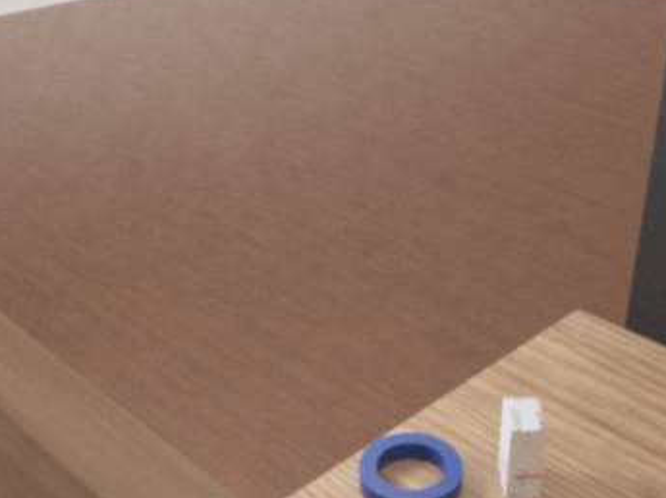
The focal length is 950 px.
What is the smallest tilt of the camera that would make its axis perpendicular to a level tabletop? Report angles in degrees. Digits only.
62
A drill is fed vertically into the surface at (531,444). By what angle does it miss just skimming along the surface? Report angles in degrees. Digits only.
0
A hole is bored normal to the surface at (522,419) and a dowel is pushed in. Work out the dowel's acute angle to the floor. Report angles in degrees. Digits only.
89
